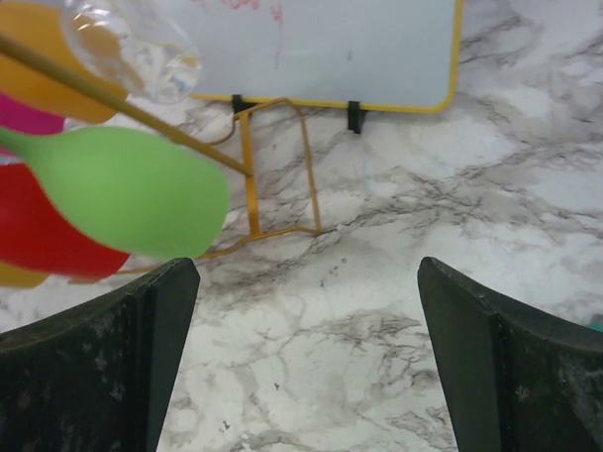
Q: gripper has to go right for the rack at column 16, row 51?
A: no
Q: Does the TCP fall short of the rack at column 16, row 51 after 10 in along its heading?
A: no
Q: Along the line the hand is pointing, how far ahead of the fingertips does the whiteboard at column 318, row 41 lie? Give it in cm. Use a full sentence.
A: Ignoring sideways offset, the whiteboard at column 318, row 41 is ahead of the fingertips along the gripper's axis by 30.6 cm.
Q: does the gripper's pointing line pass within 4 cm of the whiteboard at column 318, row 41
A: no
